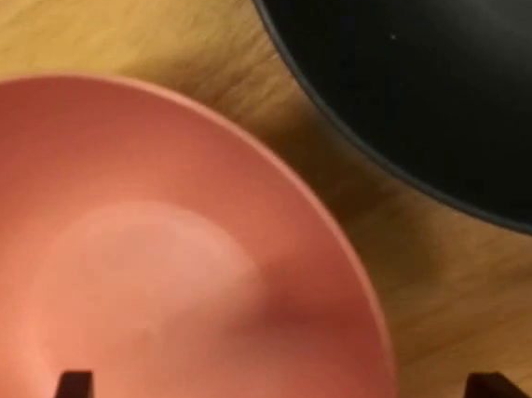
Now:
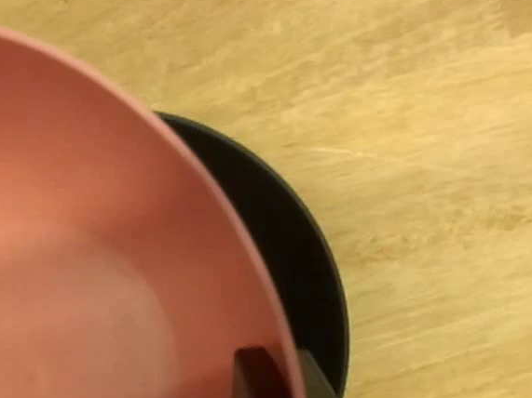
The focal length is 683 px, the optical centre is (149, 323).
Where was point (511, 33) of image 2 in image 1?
out of view
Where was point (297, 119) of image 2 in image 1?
out of view
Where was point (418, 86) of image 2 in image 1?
out of view
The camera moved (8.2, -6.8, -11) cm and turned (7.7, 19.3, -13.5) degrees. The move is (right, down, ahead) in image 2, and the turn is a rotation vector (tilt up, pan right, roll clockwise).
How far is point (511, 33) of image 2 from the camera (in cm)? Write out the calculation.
Match in image 1: out of view, so can't triangulate
Depth by eye ≈ 28.7 cm
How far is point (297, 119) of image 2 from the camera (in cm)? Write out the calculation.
Match in image 1: out of view, so can't triangulate
Depth by eye ≈ 29.9 cm
